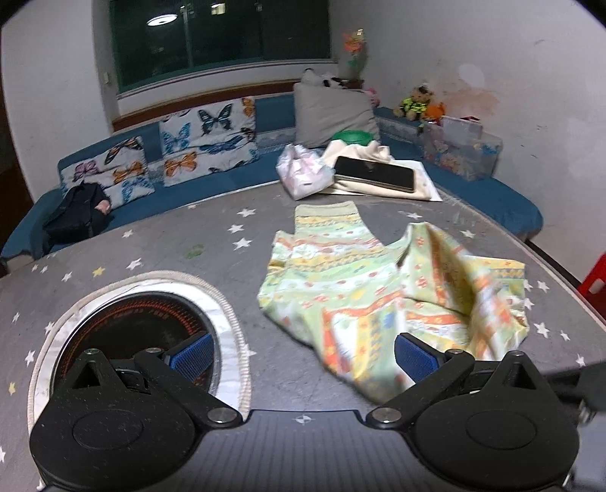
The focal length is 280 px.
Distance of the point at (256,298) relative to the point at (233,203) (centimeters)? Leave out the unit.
26
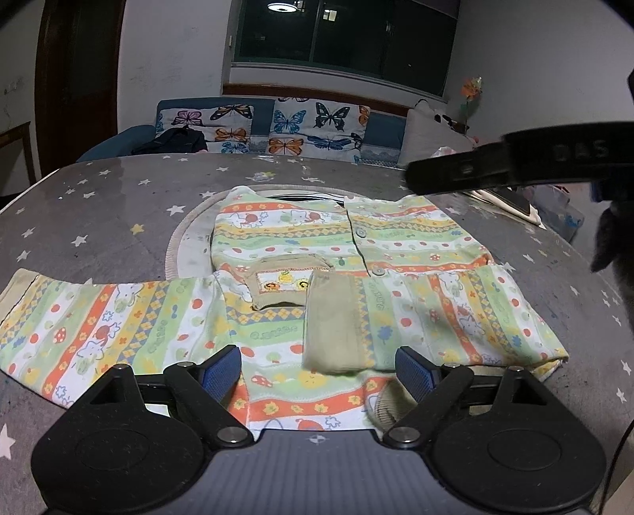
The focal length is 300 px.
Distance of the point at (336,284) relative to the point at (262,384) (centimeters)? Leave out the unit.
12
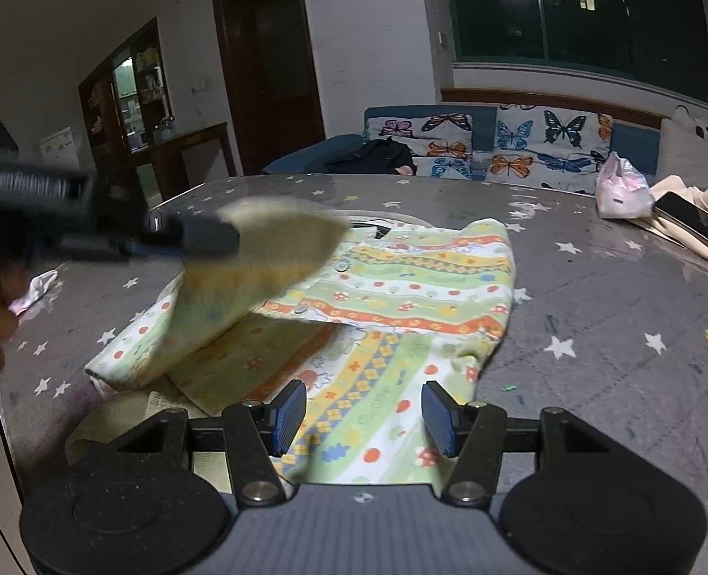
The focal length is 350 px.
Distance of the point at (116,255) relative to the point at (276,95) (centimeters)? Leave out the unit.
290
